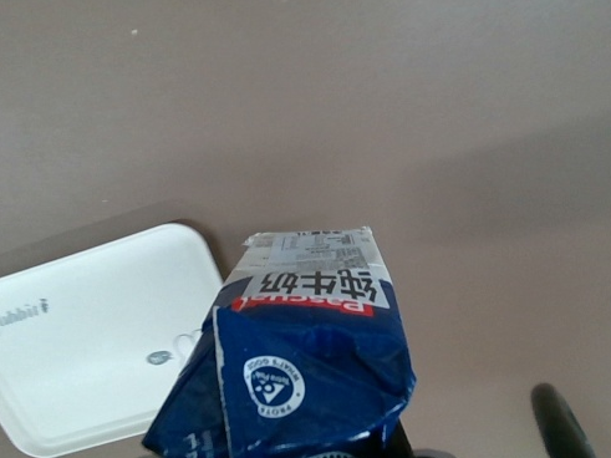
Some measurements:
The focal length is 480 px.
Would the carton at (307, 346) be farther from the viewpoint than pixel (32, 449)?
nope
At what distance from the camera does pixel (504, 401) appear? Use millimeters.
Looks like 526 millimeters.
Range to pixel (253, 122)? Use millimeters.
I'd say 454 millimeters.
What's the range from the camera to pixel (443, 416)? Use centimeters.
I'd estimate 53.6 centimeters.
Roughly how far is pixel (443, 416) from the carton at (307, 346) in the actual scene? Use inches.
Estimated: 18.5 inches.
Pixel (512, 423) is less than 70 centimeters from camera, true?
yep
